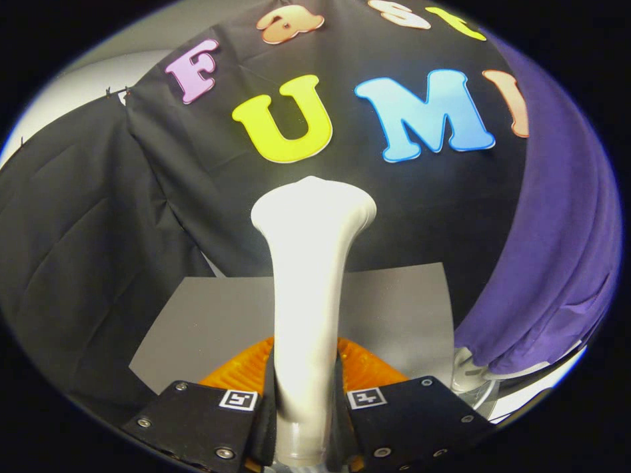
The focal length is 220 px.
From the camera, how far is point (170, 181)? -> about 724 millimetres
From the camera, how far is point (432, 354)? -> about 167 millimetres
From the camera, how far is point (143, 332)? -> about 622 millimetres
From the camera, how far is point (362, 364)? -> about 93 millimetres
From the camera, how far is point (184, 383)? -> about 57 millimetres
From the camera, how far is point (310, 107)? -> about 547 millimetres
